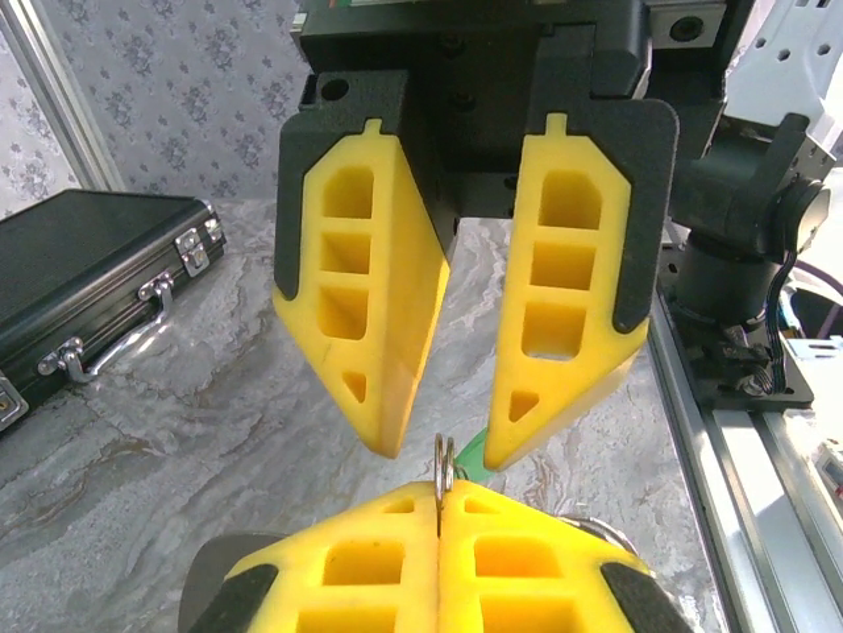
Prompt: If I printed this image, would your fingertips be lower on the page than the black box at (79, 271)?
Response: yes

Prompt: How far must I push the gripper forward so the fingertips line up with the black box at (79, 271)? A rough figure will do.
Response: 31 cm

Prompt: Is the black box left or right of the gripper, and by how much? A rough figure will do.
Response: left 28 cm

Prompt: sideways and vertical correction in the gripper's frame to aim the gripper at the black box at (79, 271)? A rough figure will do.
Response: left 28 cm and down 7 cm

